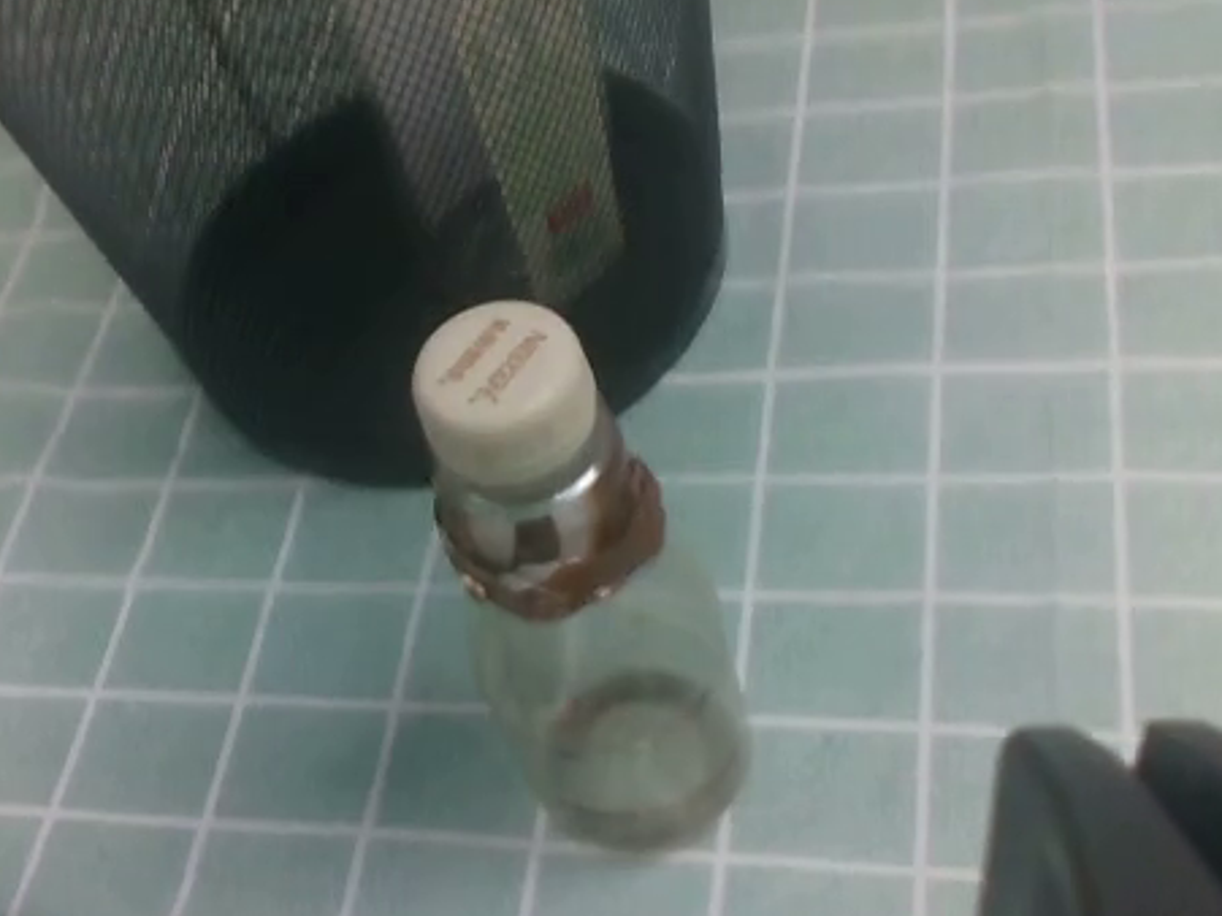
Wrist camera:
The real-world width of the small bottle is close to 4.5 centimeters.
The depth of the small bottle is 33.5 centimeters.
